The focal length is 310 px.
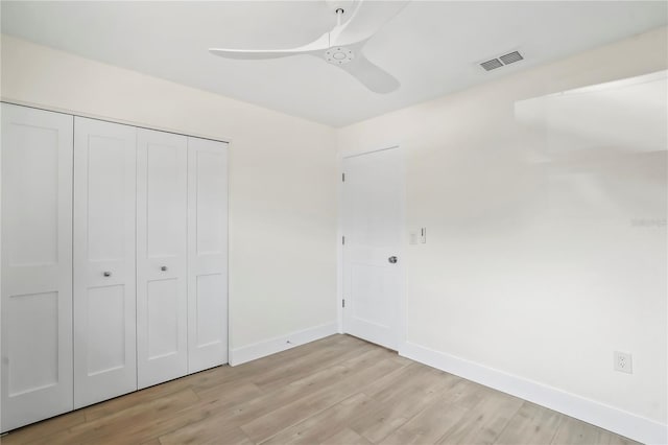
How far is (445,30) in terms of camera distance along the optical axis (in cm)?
189

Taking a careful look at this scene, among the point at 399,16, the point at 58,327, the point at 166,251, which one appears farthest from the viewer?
the point at 166,251

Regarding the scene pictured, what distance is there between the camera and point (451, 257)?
110 inches

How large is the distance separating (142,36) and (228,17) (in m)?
0.63

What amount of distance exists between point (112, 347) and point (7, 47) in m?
2.09

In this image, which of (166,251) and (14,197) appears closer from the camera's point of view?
(14,197)

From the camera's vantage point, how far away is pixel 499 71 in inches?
94.3

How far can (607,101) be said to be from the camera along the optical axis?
2045 millimetres

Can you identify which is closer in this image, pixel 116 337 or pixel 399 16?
pixel 399 16

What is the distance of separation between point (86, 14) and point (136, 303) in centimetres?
193

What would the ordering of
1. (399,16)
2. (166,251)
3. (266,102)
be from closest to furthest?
(399,16), (166,251), (266,102)

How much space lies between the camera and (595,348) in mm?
2074

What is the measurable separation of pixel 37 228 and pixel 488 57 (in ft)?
10.8

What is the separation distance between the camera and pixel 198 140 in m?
2.76

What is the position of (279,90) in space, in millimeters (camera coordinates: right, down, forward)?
(-481, -1160, 2740)

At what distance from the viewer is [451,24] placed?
1836 millimetres

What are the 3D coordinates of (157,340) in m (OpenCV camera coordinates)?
(-1.43, 0.95, 2.53)

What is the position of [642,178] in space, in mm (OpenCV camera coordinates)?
(1899, -273, 1921)

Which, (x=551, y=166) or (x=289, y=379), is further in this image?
(x=289, y=379)

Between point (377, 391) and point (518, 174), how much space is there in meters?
2.02

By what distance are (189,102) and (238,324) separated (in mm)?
2045

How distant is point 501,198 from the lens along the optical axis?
250cm

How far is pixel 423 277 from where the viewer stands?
118 inches
